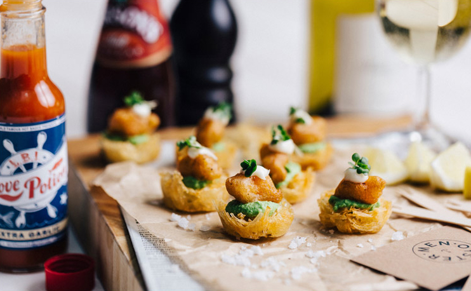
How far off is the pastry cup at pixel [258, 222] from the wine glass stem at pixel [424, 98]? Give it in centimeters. About 30.7 cm
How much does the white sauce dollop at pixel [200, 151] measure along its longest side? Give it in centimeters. About 2.3 cm
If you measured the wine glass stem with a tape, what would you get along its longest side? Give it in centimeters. About 6.4 cm
